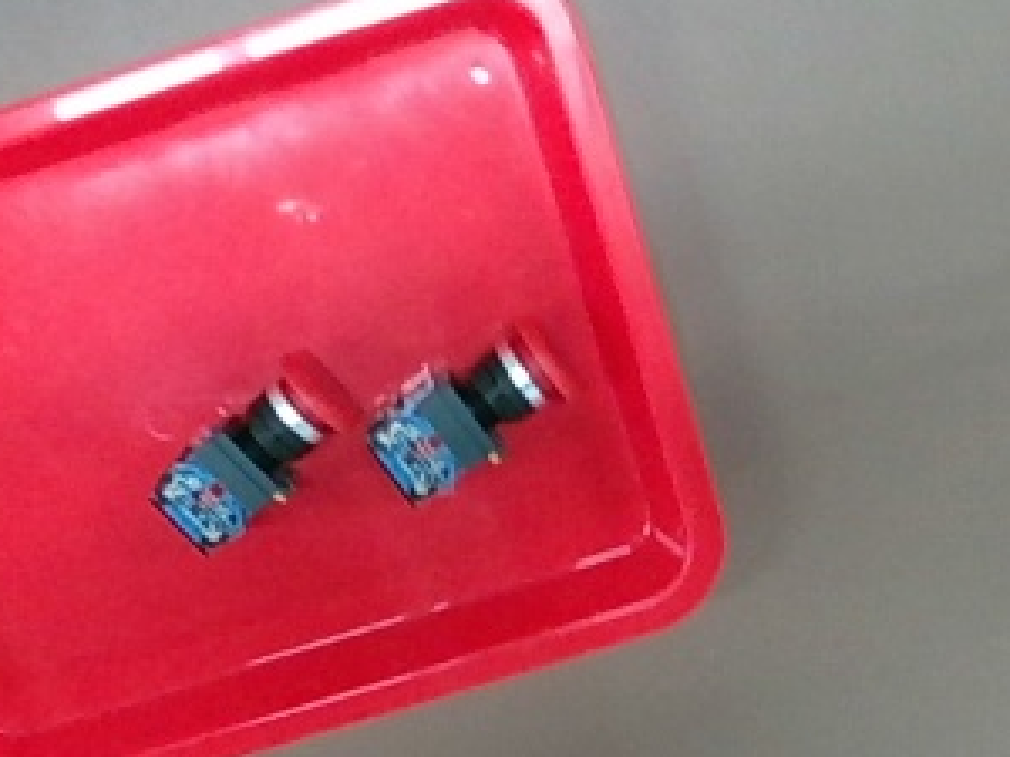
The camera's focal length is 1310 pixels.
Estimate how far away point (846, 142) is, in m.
0.503
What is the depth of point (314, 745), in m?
0.537
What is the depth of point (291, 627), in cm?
52.9
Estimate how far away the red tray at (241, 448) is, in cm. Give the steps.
True span ~ 25.8 cm
Opposite edges: (122, 74), (330, 724)
Apparent span = sqrt((330 - 122)**2 + (724 - 74)**2) = 682 px
Depth = focal length * true span / apparent span = 1310 * 25.8 / 682 = 49.6 cm
